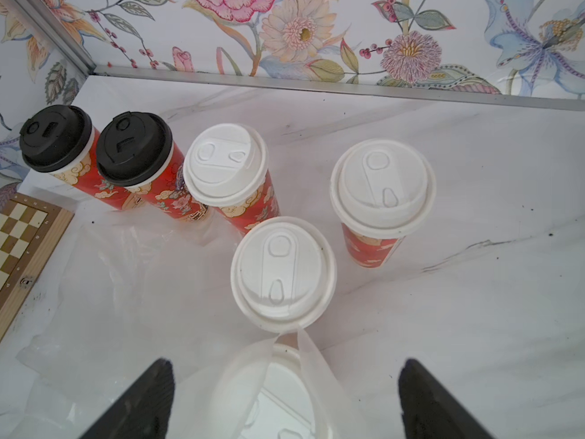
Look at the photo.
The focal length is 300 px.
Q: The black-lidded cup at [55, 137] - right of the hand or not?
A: nope
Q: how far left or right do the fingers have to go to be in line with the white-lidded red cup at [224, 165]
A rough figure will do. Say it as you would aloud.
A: left: six centimetres
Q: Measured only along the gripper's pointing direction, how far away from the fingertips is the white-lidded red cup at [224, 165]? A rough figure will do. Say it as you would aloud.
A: twenty-one centimetres
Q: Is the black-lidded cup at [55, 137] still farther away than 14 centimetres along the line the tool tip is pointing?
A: yep
